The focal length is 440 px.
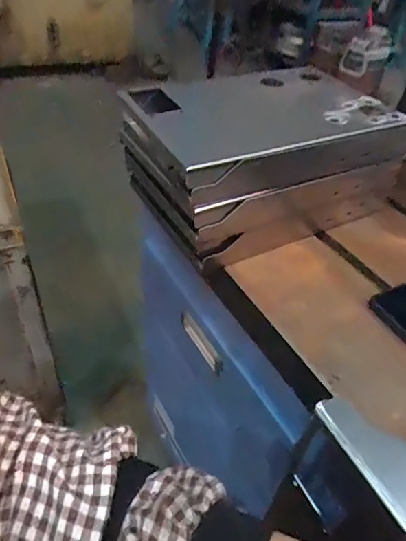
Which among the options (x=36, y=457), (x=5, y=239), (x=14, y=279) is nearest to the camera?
(x=36, y=457)

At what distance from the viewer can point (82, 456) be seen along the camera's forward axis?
24.8cm

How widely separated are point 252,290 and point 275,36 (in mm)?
561

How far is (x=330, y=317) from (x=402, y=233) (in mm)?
187

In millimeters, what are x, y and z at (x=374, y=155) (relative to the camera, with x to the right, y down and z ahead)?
(209, -140, 524)

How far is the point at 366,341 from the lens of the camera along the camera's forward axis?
451 millimetres

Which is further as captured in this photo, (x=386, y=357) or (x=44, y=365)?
(x=44, y=365)

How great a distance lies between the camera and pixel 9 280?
31.13 inches

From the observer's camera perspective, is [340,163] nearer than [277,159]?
No

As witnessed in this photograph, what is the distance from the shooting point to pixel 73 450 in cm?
25.4

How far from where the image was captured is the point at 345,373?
42.1 cm

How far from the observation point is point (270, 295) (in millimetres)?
491

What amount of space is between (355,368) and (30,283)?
2.037 feet

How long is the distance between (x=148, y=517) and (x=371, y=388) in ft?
0.86

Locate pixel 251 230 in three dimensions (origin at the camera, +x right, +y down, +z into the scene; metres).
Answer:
(0.057, -0.047, 0.511)

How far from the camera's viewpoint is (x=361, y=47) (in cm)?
68.8

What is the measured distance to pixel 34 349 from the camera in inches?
40.51

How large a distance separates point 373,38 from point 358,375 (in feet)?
1.82

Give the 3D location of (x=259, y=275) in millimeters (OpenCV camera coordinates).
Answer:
(66, 6, 513)

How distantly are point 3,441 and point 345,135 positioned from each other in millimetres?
434

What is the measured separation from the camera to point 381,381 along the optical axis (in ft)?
1.36

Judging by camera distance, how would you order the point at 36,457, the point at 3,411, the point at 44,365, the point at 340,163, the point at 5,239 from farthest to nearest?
the point at 44,365
the point at 5,239
the point at 340,163
the point at 3,411
the point at 36,457

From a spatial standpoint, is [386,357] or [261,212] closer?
[386,357]
